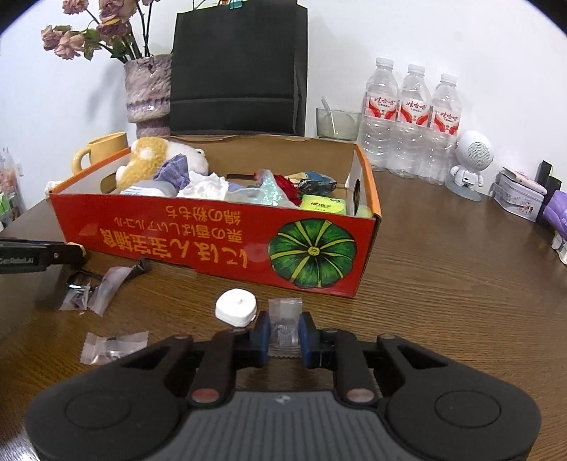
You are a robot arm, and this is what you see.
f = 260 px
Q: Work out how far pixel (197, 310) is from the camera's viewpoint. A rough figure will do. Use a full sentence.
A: From the viewpoint of this photo, pixel (197, 310) is 184 mm away.
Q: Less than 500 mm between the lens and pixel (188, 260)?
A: yes
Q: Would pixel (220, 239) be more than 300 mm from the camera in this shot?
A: no
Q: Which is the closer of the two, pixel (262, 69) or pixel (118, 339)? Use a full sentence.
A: In the comparison between pixel (262, 69) and pixel (118, 339), the closer to the camera is pixel (118, 339).
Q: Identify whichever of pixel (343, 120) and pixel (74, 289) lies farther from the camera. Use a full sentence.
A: Of pixel (343, 120) and pixel (74, 289), the more remote from the camera is pixel (343, 120).
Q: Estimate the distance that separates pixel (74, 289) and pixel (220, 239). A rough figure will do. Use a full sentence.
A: Pixel (74, 289) and pixel (220, 239) sit about 152 mm from each other.
